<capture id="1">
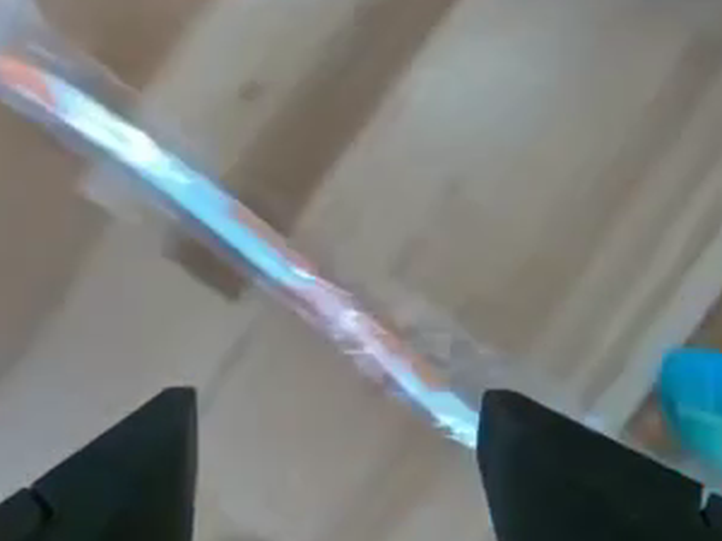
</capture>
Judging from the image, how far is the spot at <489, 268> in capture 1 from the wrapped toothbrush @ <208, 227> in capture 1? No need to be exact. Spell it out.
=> sixty-four millimetres
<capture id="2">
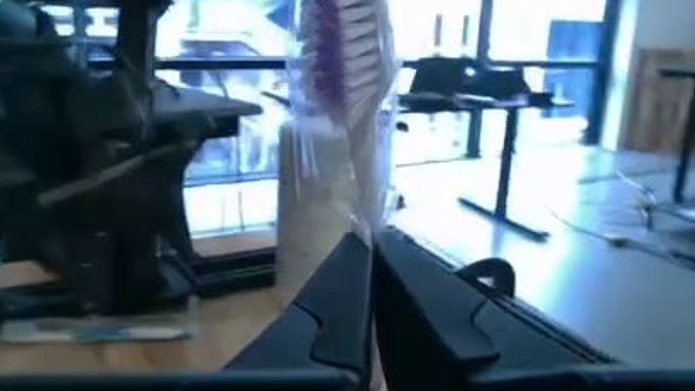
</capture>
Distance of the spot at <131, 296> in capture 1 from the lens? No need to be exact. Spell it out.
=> one hundred sixty-eight millimetres
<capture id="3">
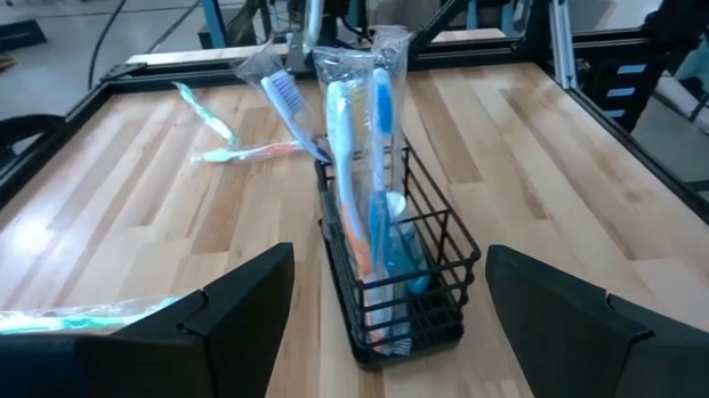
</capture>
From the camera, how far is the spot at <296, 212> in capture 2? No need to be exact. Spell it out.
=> five hundred sixty-six millimetres
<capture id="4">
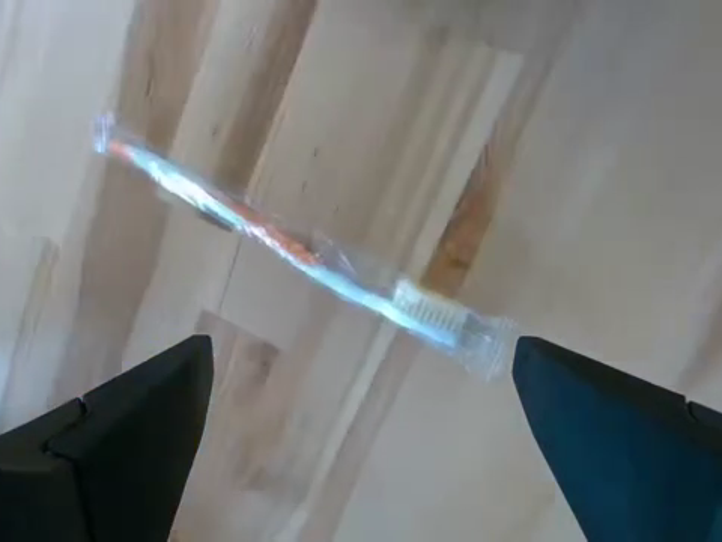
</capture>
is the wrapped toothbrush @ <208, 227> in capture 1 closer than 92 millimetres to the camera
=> nope
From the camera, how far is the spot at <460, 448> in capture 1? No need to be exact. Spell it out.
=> one hundred seventy-nine millimetres
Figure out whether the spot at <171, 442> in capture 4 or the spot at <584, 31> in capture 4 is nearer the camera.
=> the spot at <171, 442> in capture 4
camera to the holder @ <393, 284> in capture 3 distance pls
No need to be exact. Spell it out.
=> two hundred ten millimetres
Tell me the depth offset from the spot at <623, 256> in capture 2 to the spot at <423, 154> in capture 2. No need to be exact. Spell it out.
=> nine hundred seventy-six millimetres
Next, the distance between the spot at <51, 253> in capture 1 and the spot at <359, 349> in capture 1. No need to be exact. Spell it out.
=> seventy-two millimetres
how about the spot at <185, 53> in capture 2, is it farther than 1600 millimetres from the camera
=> yep
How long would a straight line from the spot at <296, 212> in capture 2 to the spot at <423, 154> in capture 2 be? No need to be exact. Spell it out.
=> three thousand four hundred twelve millimetres
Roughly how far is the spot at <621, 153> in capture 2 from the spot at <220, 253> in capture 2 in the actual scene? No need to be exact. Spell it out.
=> four thousand nine hundred sixty-four millimetres
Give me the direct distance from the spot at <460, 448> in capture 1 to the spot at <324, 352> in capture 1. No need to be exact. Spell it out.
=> thirty-eight millimetres
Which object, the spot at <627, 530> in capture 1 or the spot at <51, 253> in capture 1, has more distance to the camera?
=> the spot at <51, 253> in capture 1
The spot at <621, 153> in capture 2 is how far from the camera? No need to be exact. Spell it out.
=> four thousand nine hundred twenty-seven millimetres
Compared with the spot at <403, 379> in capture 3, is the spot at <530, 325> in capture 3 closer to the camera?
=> yep
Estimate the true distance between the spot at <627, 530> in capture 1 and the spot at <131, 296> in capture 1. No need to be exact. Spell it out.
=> one hundred twenty-three millimetres
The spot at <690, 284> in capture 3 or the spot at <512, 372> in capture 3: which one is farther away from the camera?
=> the spot at <690, 284> in capture 3
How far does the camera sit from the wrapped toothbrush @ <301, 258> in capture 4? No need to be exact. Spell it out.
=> two hundred seventeen millimetres
